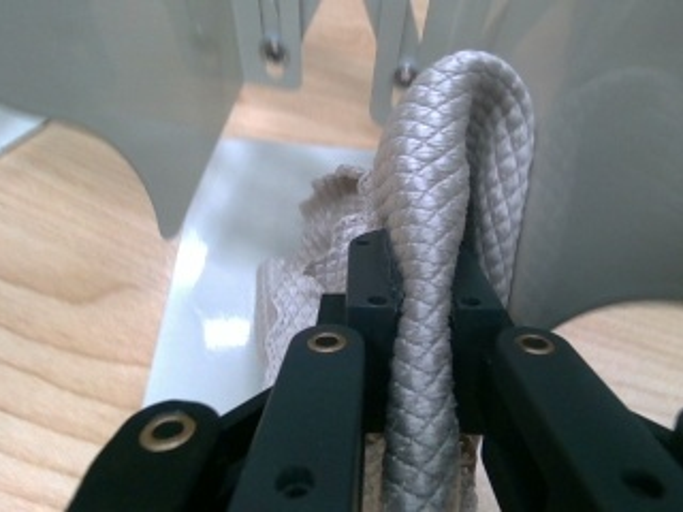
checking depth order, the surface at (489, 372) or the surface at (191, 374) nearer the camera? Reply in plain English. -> Should be the surface at (489, 372).
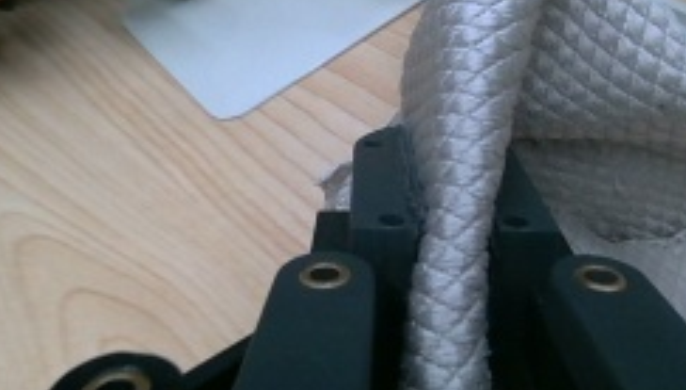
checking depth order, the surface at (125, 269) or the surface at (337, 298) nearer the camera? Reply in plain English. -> Should be the surface at (337, 298).
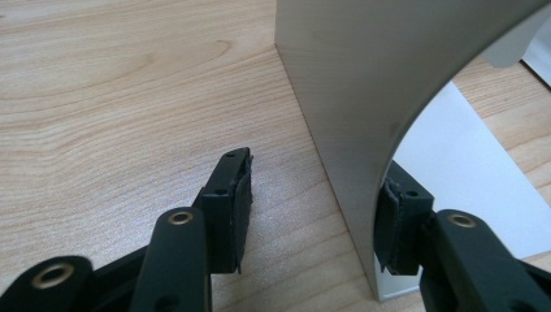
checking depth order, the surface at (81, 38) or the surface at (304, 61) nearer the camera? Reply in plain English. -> Should be the surface at (304, 61).
